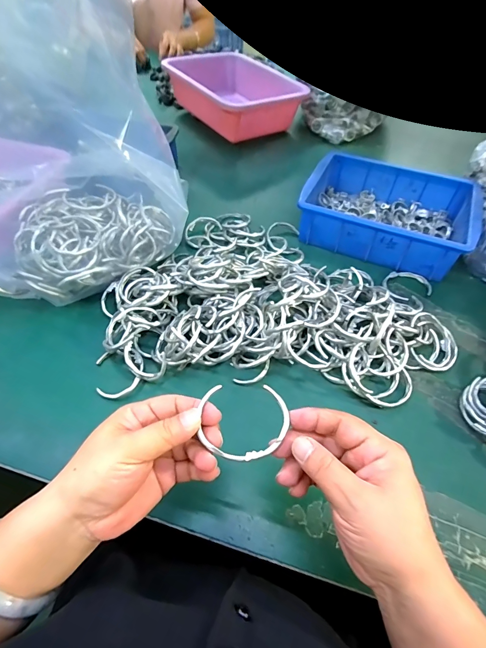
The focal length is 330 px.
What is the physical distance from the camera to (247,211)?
607mm

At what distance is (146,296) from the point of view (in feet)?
1.329

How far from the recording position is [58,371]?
1.291 ft

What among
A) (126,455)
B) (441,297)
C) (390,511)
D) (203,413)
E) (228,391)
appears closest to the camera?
(390,511)

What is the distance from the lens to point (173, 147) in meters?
0.630

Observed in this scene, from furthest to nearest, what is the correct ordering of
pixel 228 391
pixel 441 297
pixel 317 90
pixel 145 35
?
pixel 145 35, pixel 317 90, pixel 441 297, pixel 228 391

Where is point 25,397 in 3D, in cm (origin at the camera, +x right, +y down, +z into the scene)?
(-24.7, 8.3, 37.6)

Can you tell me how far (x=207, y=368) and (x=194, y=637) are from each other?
9.76 inches

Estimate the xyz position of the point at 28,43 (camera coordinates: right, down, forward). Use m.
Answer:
(-0.509, -0.663, 0.784)

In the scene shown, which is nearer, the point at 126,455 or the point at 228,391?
the point at 126,455

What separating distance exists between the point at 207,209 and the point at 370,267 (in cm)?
30.3

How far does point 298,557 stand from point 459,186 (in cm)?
55.6

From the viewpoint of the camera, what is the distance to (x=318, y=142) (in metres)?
0.738

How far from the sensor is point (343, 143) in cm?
72.1

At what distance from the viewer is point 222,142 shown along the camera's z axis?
0.730 metres

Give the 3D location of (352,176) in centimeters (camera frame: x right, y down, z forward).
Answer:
(19.1, -25.7, 57.6)

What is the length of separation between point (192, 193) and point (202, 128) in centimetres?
25.0

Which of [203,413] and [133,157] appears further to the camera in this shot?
[133,157]

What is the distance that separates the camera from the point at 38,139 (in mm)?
698

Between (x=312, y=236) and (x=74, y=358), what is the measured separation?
0.376 m

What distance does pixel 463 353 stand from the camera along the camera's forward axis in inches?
15.91

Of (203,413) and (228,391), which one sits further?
(228,391)

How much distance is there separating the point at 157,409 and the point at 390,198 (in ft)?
1.753
